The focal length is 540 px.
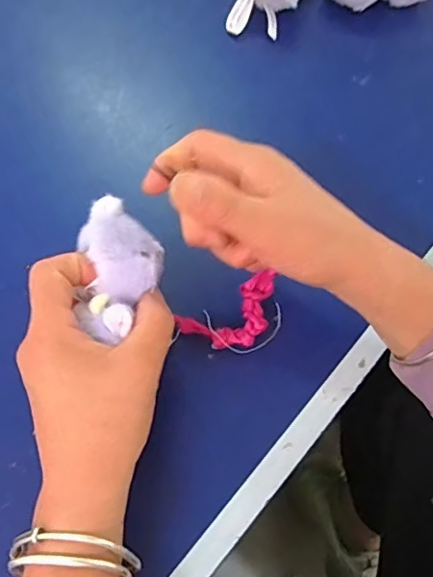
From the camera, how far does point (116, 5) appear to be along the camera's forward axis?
0.522 metres

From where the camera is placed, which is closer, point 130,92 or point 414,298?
point 414,298

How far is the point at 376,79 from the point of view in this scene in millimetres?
487

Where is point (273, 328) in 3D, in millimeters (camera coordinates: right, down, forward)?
(41, 29, 388)

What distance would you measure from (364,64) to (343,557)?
0.582 meters

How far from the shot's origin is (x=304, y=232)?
0.966 ft

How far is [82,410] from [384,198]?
303mm

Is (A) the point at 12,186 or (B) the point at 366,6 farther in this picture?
(B) the point at 366,6

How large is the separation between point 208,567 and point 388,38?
0.467 meters

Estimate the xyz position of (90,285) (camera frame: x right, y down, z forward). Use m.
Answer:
(-0.072, -0.001, 0.315)

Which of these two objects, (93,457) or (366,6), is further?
(366,6)

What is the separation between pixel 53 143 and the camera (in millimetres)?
457

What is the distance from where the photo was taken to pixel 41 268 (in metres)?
0.302

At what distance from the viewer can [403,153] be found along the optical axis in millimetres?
465

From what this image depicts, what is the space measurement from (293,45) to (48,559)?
0.453 metres

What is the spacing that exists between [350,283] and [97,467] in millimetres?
174

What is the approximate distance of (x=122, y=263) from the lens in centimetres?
30.8

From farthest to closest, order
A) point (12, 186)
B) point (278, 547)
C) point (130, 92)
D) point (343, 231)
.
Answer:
point (278, 547), point (130, 92), point (12, 186), point (343, 231)

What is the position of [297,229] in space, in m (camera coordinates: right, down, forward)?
(0.043, -0.031, 0.293)

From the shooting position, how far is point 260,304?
1.253 ft

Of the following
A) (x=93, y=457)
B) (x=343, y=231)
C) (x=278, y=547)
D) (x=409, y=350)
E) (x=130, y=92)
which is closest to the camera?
(x=93, y=457)

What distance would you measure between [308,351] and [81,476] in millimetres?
181

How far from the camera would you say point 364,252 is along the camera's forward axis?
0.305 metres
